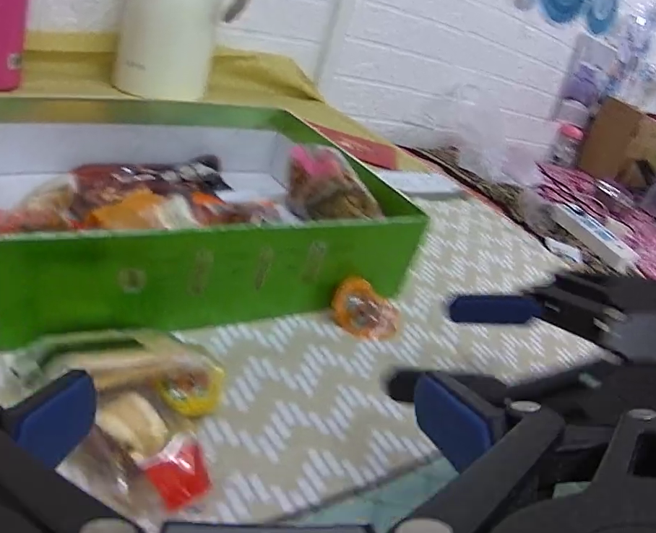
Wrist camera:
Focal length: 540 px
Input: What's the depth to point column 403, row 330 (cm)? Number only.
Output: 36.8
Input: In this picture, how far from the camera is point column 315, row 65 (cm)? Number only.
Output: 90.8
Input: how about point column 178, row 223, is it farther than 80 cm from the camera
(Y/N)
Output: N
